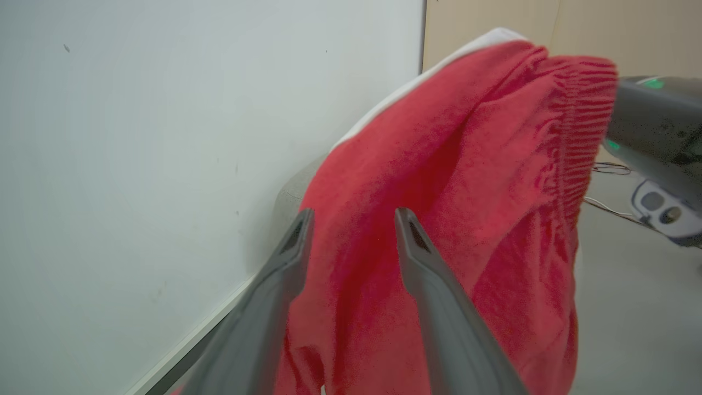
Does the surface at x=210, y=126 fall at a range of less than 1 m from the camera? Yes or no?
Yes
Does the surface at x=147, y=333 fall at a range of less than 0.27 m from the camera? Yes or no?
No
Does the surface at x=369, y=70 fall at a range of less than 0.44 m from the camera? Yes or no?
No
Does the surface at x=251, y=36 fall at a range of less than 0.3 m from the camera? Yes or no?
No
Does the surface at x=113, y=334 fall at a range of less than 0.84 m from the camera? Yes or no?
Yes
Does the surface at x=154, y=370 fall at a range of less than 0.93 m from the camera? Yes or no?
Yes
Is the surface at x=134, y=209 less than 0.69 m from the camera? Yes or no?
Yes
